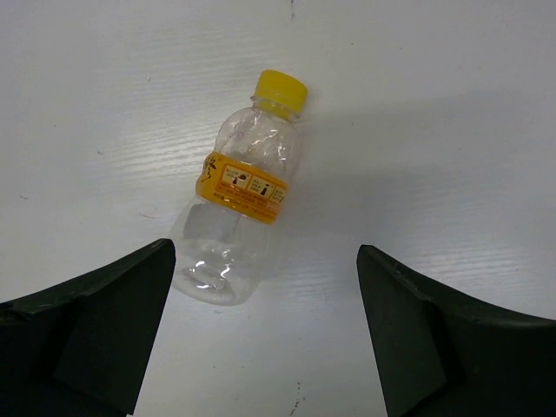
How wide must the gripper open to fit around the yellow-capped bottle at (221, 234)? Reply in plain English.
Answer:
Around 53 mm across.
